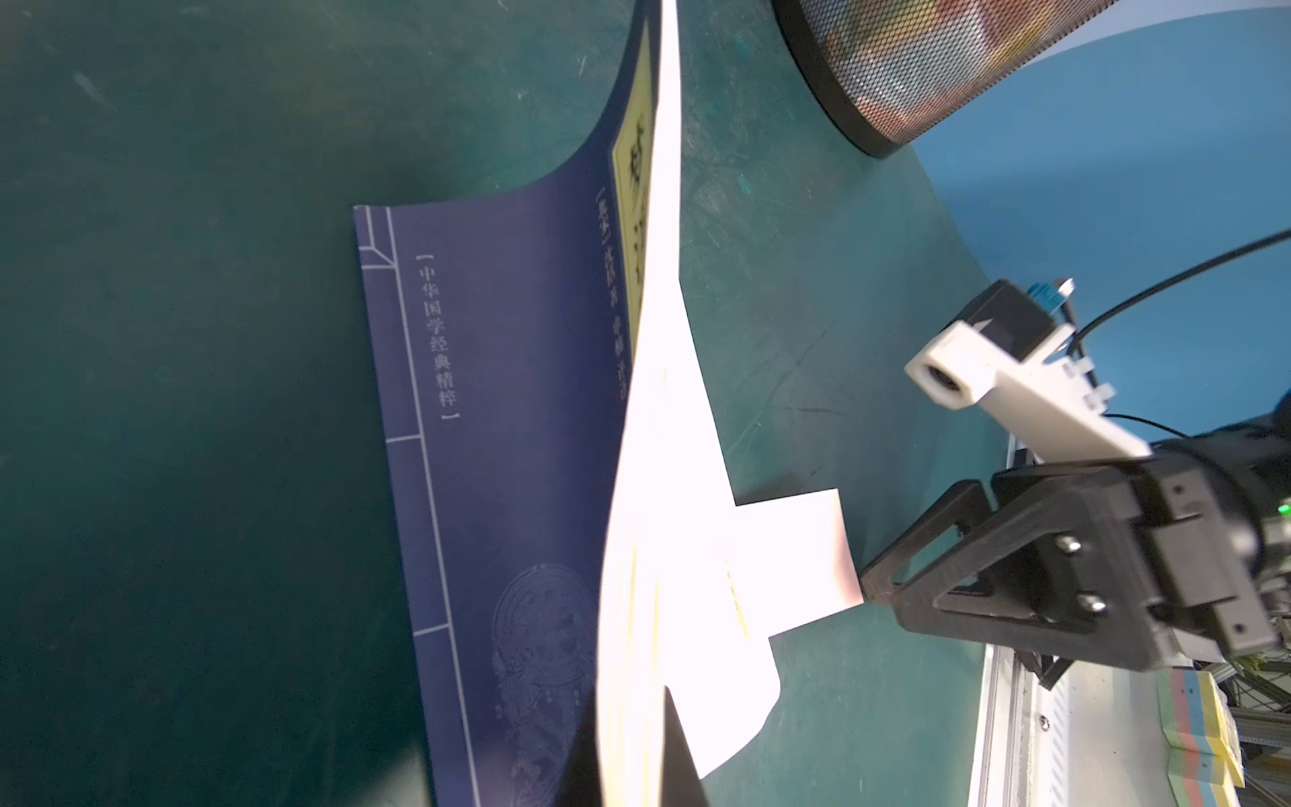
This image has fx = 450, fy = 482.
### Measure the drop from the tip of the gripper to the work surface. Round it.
5 centimetres.

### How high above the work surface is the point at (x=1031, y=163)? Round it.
6 centimetres.

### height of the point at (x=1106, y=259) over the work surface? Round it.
8 centimetres.

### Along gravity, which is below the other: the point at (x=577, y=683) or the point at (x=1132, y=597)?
The point at (x=577, y=683).

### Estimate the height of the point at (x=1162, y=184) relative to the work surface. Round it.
12 centimetres.

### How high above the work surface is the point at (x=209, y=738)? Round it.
0 centimetres.

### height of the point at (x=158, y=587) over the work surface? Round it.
0 centimetres.

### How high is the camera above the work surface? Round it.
14 centimetres.

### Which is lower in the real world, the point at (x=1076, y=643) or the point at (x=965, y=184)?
The point at (x=965, y=184).

